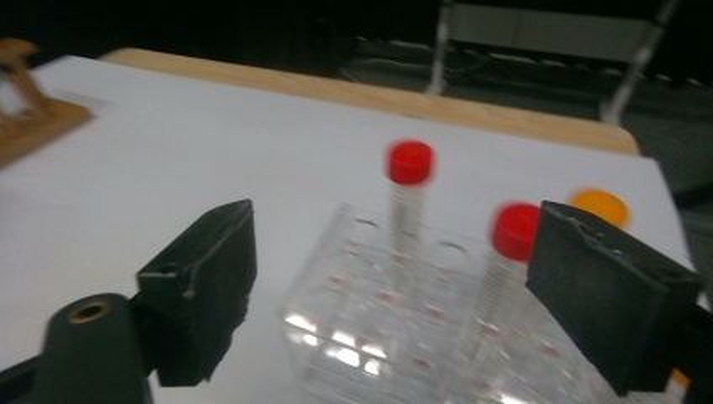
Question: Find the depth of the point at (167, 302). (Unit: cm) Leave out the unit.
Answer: 6.2

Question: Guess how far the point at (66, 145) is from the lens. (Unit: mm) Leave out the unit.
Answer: 393

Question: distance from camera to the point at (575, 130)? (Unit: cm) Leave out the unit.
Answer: 42.5

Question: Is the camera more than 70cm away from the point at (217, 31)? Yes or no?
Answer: yes

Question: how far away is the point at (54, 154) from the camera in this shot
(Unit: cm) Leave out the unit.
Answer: 38.1

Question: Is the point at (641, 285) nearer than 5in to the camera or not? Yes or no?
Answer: yes

